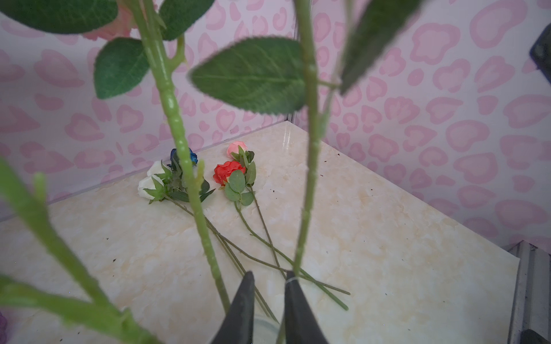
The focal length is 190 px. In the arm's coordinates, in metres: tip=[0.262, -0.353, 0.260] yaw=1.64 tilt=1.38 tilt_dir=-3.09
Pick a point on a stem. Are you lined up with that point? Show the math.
Stem: at (150, 32)
Going straight down, the gripper lands: below the image
Error right in the image: about -0.052 m
Error up in the image: about 0.050 m
Image right, in the arm's axes = (cos(yaw), sin(yaw)) = (cos(1.64), sin(1.64)) = (-0.069, 0.998)
Image up, in the arm's axes = (-sin(yaw), cos(yaw)) = (-0.998, -0.069)
Move = error right * image right + error up * image up = -0.052 * (-0.069, 0.998) + 0.050 * (-0.998, -0.069) = (-0.046, -0.055) m
New position = tip + move = (0.262, -0.353) + (-0.046, -0.055) = (0.216, -0.408) m
Length of the move = sqrt((-0.046)^2 + (-0.055)^2) = 0.072 m
Lined up (within 0.02 m)? 0.072 >= 0.02, so no
